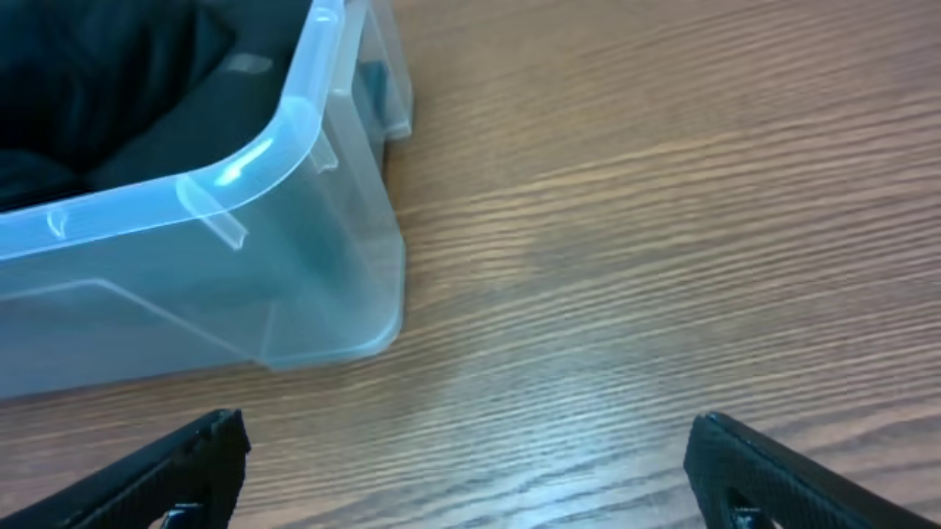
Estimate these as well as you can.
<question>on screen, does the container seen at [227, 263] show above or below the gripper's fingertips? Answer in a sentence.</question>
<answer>In the photo, the container seen at [227, 263] is above the gripper's fingertips.</answer>
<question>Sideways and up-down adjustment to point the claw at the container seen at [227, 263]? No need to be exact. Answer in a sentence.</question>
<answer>Lining up the fingers on the container means moving them 8 centimetres to the left and 0 centimetres up.</answer>
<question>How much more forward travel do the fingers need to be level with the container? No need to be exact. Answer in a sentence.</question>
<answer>Moving straight along its axis, the tool tip reaches the level of the container after 7 centimetres.</answer>
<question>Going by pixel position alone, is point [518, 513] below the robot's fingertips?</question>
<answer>Yes.</answer>
